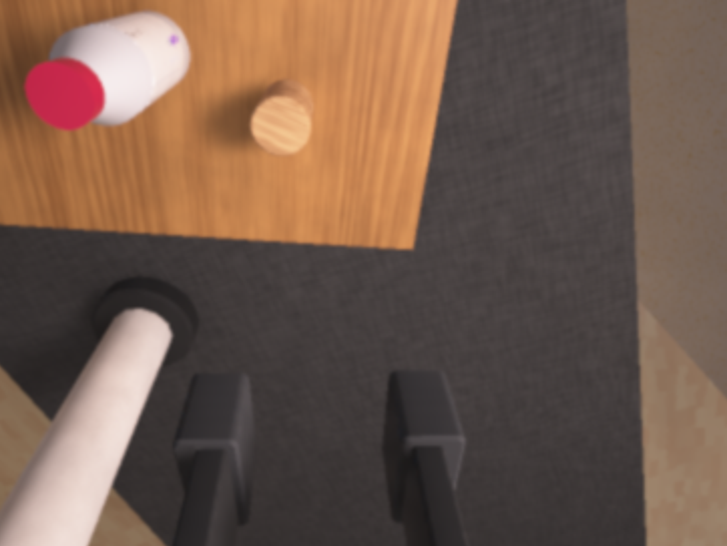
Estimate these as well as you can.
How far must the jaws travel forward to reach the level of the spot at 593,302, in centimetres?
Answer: 28.9 centimetres ahead.
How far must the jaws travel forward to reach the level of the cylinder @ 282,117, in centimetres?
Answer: 24.2 centimetres ahead.
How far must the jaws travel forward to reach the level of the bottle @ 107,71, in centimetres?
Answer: 18.7 centimetres ahead.
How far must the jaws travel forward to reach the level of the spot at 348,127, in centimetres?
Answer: 29.5 centimetres ahead.
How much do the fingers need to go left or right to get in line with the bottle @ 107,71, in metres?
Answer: Just about 0.100 metres left.
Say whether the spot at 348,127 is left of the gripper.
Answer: no
